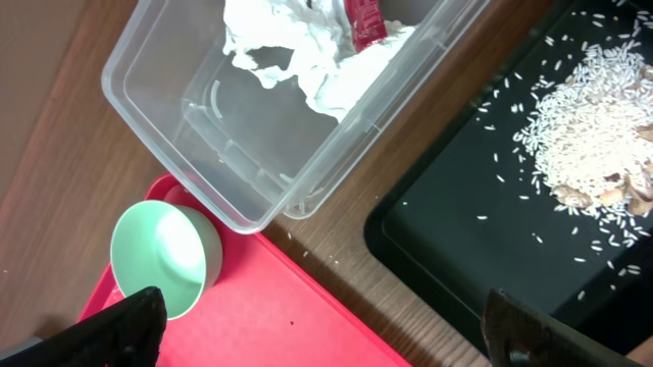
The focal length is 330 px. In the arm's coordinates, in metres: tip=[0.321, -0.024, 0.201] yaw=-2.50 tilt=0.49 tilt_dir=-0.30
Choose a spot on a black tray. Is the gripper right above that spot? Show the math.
Black tray: pixel (456, 255)
Spot straight below the gripper: (395, 214)
Error right in the picture ≈ 0.051 m
Error up in the picture ≈ -0.033 m
Picture right, in the arm's axes = (cos(yaw), sin(yaw)) = (cos(-2.50), sin(-2.50)) = (-0.801, -0.598)
Picture up, in the arm's axes = (-sin(yaw), cos(yaw)) = (0.598, -0.801)
Move = error right × picture right + error up × picture up = 0.051 × (-0.801, -0.598) + (-0.033) × (0.598, -0.801) = (-0.061, -0.004) m
Goal = tip + move = (0.321, -0.024) + (-0.061, -0.004) = (0.260, -0.028) m
Length of the move = √((-0.061)² + (-0.004)²) = 0.061 m
Lined up (within 0.02 m)? 0.061 ≥ 0.02, so no
